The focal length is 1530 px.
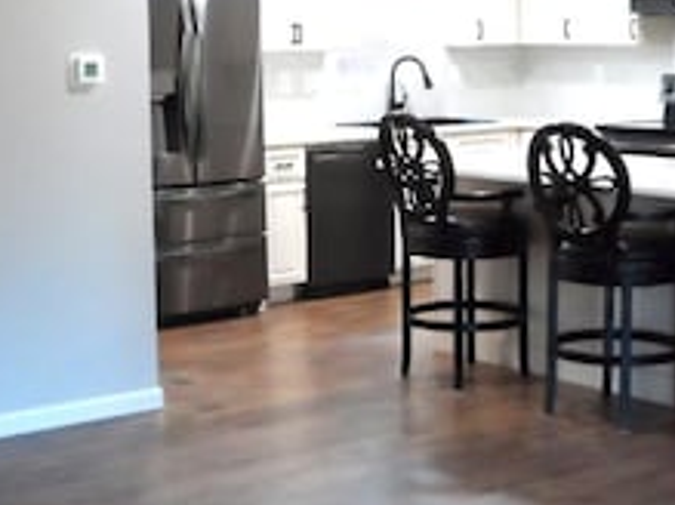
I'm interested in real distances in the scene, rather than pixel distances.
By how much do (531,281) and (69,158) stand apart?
1.94m

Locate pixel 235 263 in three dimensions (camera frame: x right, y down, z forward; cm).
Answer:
(-50, 5, 761)

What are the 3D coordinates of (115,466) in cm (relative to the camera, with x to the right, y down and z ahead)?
(-73, 71, 511)

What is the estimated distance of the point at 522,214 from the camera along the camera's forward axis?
6.11 metres

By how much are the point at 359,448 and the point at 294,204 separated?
2907 millimetres

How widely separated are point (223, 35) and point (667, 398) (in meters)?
2.97

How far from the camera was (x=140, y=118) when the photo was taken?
570 cm

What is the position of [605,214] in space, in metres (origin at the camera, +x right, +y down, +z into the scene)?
(0.94, -0.14, 5.36)

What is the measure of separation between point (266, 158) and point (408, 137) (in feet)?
6.01

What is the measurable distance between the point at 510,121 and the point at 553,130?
398 cm

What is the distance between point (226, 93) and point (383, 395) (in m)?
2.14

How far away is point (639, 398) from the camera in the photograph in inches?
226

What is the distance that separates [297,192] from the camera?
314 inches

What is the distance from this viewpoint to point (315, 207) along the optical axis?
8.07 meters

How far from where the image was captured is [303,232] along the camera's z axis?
8024 millimetres

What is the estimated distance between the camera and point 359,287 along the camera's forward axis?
8308 millimetres

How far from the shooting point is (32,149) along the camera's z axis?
547cm

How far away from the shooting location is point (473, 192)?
6.25 m
